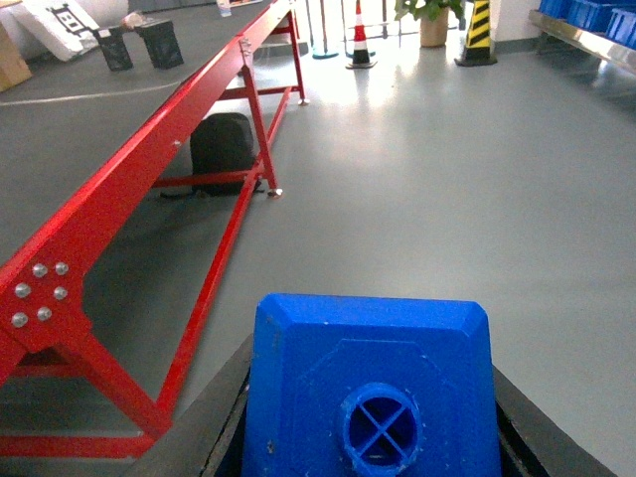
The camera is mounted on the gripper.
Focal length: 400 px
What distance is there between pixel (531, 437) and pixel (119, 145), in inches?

37.7 inches

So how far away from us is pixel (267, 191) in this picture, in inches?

86.2 inches

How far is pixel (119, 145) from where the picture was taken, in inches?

33.7 inches

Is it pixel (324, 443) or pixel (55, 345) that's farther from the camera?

Pixel (55, 345)

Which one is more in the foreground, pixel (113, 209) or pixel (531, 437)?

Pixel (531, 437)

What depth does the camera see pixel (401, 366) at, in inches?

2.6 inches

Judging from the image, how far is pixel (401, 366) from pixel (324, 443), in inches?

0.7 inches

